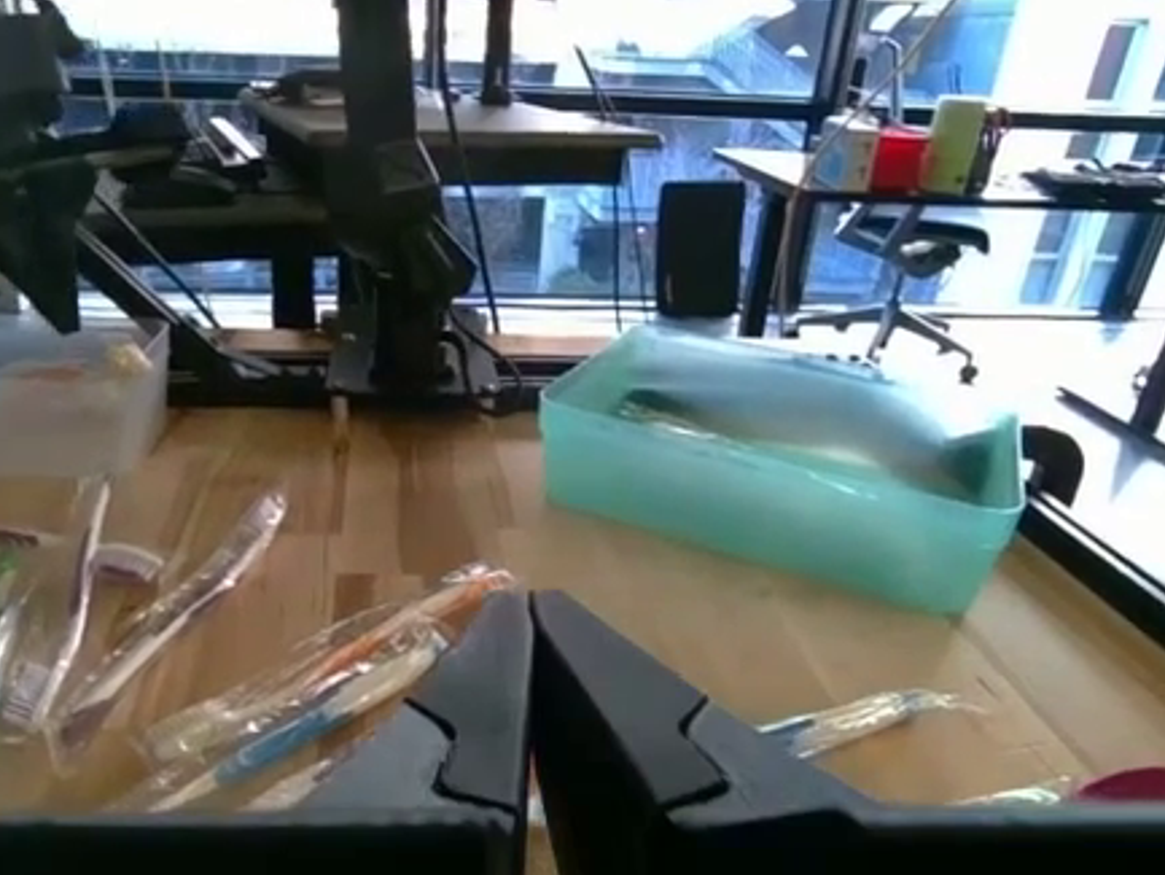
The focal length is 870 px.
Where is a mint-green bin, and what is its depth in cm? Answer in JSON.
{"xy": [908, 499], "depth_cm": 42.3}
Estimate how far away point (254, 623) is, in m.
0.415
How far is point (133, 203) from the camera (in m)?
0.938
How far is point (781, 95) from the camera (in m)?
3.372
